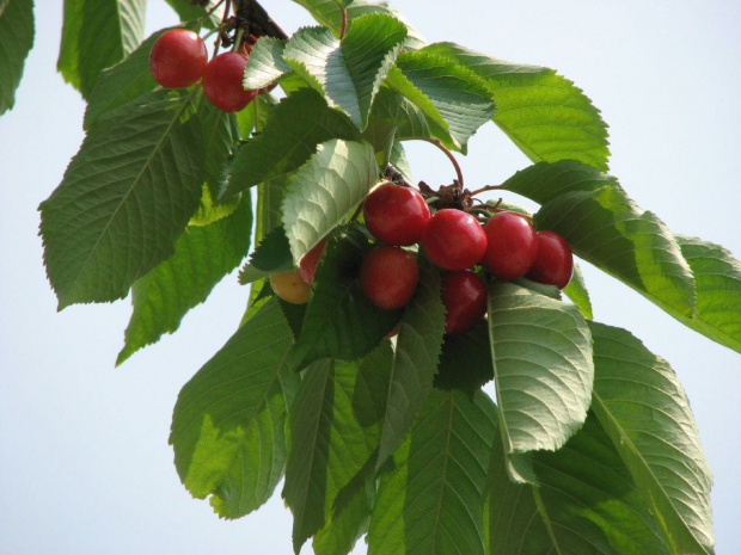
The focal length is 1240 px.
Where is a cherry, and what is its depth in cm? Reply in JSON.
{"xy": [509, 245], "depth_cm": 38.0}
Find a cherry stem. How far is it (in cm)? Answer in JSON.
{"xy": [446, 153], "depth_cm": 42.8}
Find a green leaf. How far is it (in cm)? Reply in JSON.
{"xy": [237, 417], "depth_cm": 46.4}
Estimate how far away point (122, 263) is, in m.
0.451
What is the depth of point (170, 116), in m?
0.478
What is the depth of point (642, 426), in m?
0.377
